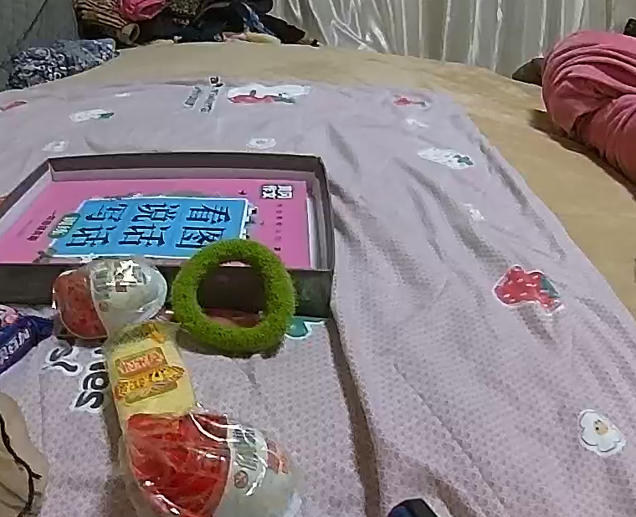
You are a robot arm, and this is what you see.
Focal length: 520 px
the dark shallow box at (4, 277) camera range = 0.342m
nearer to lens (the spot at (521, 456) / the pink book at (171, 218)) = the spot at (521, 456)
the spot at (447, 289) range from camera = 0.391m
